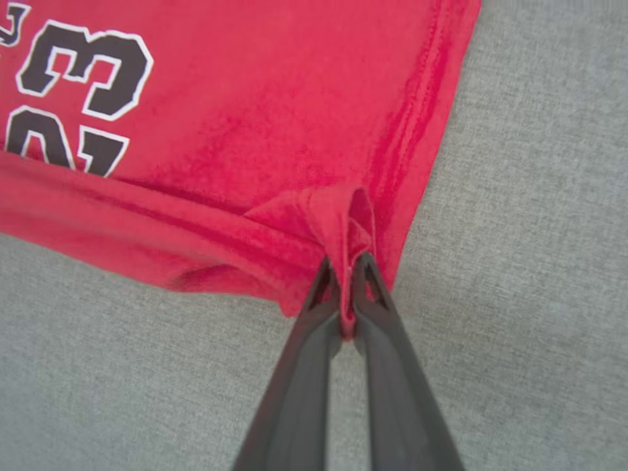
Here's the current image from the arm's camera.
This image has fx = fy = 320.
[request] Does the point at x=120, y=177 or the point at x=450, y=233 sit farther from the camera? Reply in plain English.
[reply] When the point at x=120, y=177 and the point at x=450, y=233 are compared by camera distance, the farther is the point at x=120, y=177.
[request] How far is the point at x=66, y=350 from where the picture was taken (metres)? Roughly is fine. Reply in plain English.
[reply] The point at x=66, y=350 is at a depth of 0.16m.
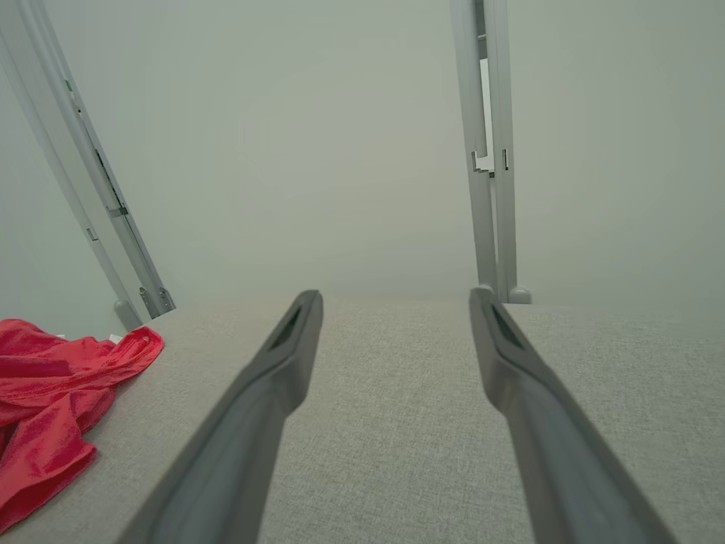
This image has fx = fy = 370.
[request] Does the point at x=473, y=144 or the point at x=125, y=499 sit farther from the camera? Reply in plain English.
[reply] When the point at x=473, y=144 and the point at x=125, y=499 are compared by camera distance, the farther is the point at x=473, y=144.
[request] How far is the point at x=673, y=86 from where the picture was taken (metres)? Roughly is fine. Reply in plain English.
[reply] The point at x=673, y=86 is at a depth of 0.49m.
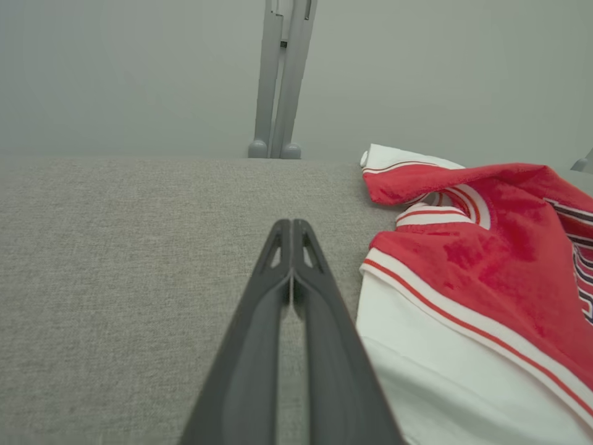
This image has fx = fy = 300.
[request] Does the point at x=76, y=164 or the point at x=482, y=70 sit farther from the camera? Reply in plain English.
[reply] When the point at x=76, y=164 and the point at x=482, y=70 are compared by camera distance, the farther is the point at x=482, y=70.
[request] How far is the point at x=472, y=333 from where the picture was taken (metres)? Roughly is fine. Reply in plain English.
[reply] The point at x=472, y=333 is at a depth of 0.17m.
